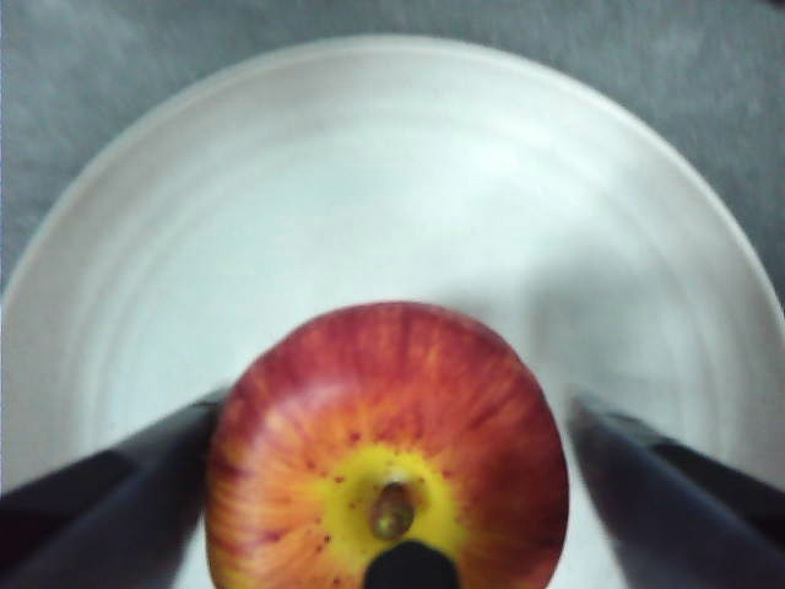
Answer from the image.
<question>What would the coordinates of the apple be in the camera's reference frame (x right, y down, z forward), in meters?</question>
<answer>[-0.002, 0.021, 0.088]</answer>
